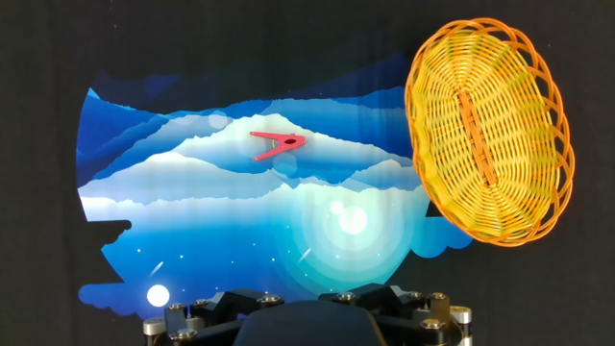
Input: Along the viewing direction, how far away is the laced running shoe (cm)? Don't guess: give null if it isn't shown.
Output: null
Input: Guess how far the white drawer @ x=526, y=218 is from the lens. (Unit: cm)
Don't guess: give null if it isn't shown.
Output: null
Input: Give the pixel coordinates of a blue landscape-printed mat. Don't guess: give null if it isn't shown.
Output: x=221, y=221
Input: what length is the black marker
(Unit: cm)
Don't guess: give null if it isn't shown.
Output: null
Input: What would you say the width of the woven yellow basket is (cm)? Don't guess: give null if it isn't shown.
Output: 14.8 centimeters.
